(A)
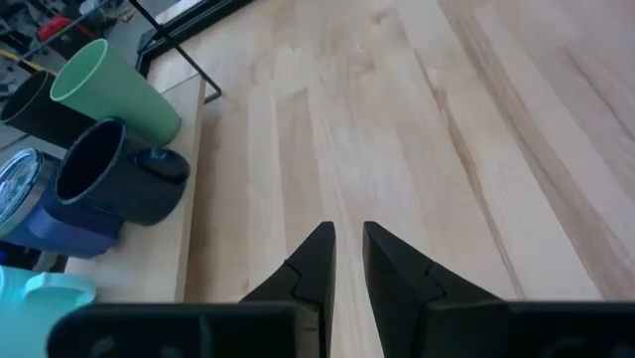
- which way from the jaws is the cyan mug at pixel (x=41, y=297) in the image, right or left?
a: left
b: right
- a
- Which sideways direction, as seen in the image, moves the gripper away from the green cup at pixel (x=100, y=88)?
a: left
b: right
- b
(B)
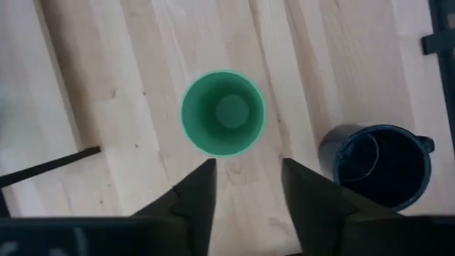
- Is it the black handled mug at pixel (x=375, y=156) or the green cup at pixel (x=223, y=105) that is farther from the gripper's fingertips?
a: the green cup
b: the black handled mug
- b
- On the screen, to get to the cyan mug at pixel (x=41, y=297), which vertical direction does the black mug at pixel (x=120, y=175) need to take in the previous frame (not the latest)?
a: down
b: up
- a
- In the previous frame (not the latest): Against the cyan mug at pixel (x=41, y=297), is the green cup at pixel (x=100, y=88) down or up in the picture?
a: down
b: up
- b
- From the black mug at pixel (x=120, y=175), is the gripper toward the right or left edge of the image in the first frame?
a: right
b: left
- a
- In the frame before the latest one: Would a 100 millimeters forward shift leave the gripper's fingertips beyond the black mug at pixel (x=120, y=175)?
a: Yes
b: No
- b
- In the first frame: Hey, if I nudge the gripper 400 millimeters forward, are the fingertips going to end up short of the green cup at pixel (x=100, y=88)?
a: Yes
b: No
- b
